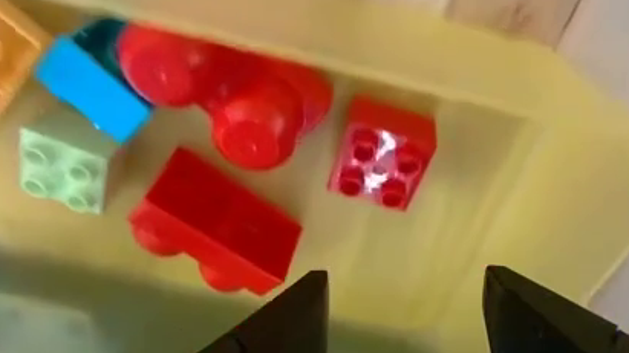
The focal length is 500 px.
How much is the width of the red studded block seen at (x=386, y=152)? (in centimeters) Tell me briefly.
Answer:
2.9cm wide.
Camera-wise, the yellow tray seen at (x=23, y=297) or the green block seen at (x=68, y=152), which is closer? Tell me briefly.
Answer:
Looks like the green block.
